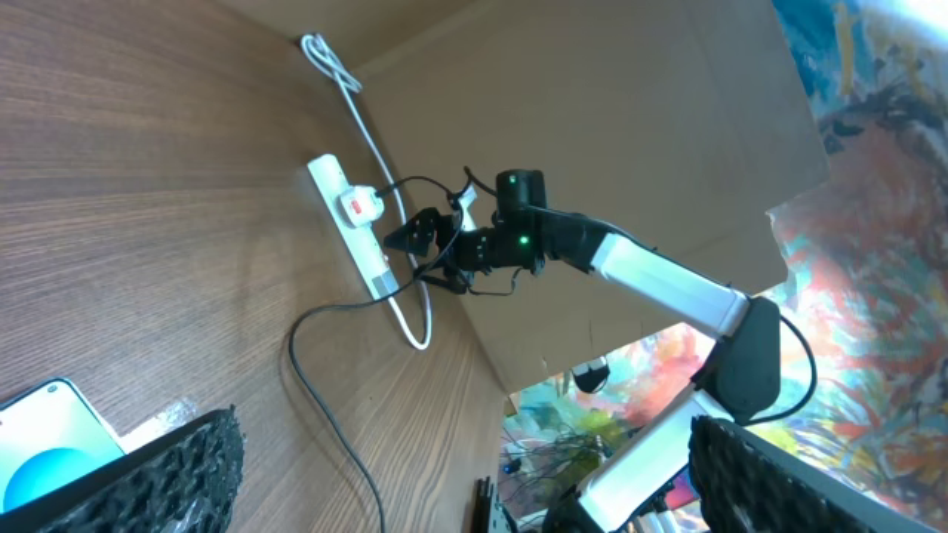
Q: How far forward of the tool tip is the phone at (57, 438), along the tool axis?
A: 0.094 m
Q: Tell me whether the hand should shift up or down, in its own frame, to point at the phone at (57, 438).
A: down
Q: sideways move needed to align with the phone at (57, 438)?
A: left: 0.195 m
